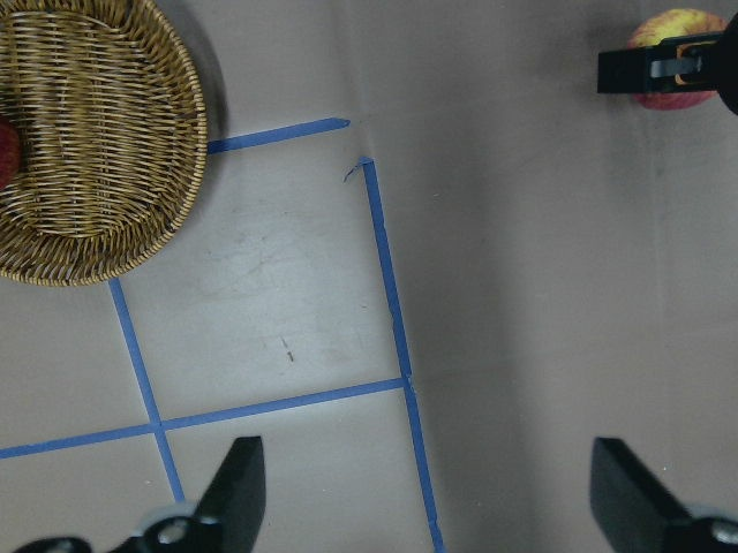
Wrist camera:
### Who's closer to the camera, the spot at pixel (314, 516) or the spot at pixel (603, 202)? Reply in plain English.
Between the spot at pixel (314, 516) and the spot at pixel (603, 202), the lens is nearest to the spot at pixel (603, 202).

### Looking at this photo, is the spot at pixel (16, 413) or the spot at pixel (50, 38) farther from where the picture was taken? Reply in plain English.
Between the spot at pixel (16, 413) and the spot at pixel (50, 38), the greater distance from the camera belongs to the spot at pixel (16, 413).

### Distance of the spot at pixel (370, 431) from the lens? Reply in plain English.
Looking through the camera, the spot at pixel (370, 431) is about 51.0 cm away.

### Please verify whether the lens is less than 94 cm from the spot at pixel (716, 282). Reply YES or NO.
YES

